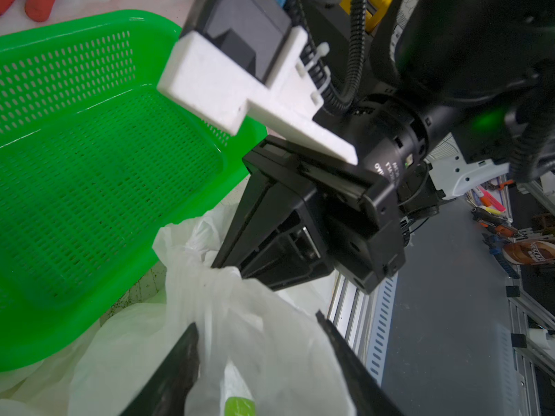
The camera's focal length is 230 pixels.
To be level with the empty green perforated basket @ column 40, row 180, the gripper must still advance 20.9 cm.
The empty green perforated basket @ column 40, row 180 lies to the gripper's left.
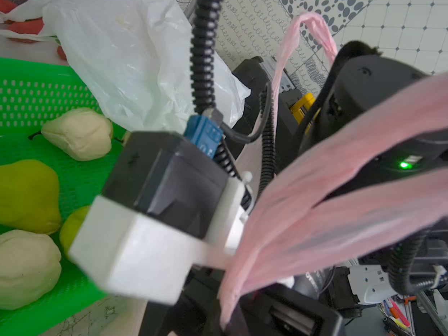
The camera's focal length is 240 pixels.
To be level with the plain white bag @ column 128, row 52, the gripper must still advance 34.1 cm.
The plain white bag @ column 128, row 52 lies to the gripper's left.
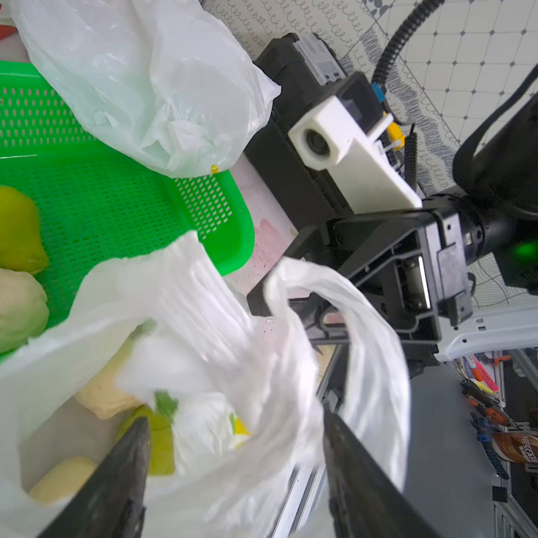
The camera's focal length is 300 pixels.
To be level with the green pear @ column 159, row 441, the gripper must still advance 11.2 cm.
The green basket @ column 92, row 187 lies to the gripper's left.
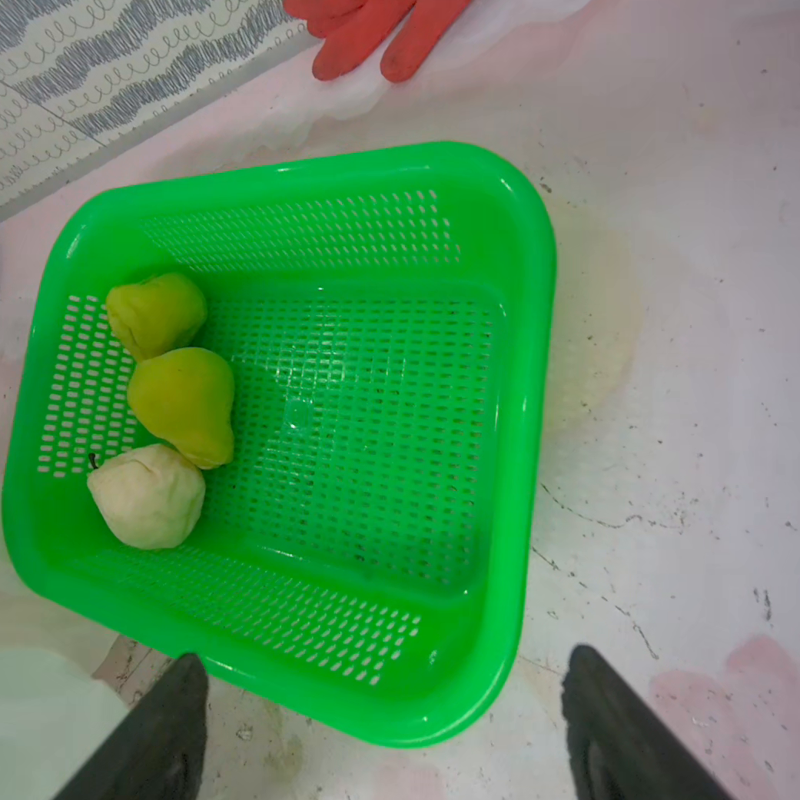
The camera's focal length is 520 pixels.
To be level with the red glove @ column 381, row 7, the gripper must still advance 40.1 cm.
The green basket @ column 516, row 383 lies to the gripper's right.
